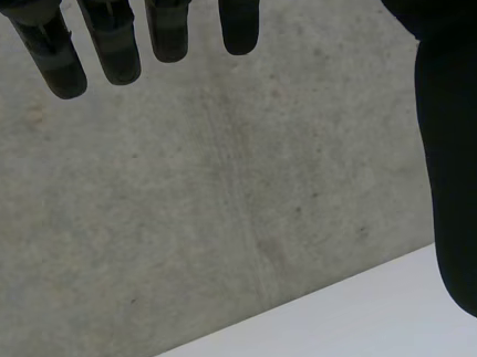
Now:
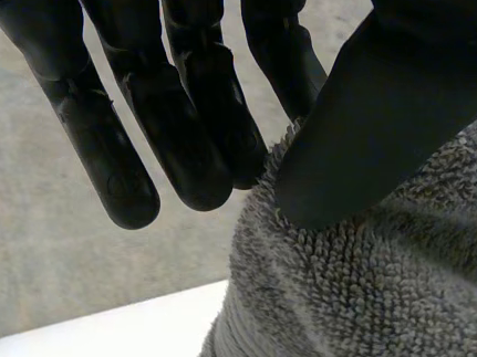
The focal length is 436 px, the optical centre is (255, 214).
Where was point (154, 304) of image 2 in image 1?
out of view
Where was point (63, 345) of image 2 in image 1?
out of view
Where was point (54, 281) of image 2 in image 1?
out of view
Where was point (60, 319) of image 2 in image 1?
out of view
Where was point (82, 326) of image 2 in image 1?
out of view
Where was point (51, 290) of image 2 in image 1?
out of view
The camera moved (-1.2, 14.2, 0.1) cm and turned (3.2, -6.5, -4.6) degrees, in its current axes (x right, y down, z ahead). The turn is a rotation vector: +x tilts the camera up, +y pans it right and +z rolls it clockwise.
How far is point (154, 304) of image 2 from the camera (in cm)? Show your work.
Same point in image 1: out of view, so can't triangulate
Estimated depth ≈ 65.9 cm
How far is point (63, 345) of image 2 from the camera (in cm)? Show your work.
Same point in image 1: out of view, so can't triangulate
Estimated depth ≈ 56.8 cm
